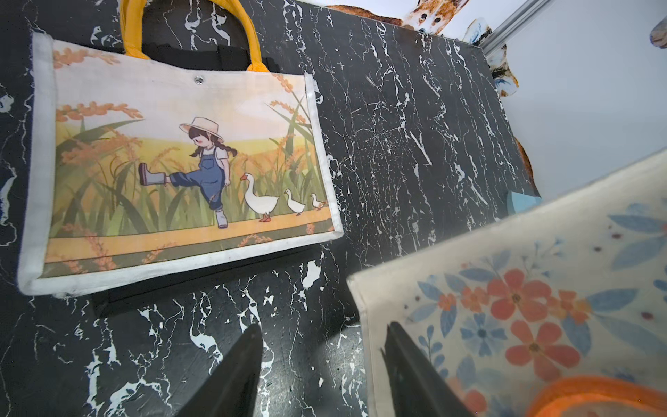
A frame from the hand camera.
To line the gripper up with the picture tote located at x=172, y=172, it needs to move 18.9 centimeters to the left.
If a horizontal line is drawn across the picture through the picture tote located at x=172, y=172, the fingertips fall below it.
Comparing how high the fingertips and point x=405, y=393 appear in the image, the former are higher.
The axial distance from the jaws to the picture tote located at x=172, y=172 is 21.1 centimeters.
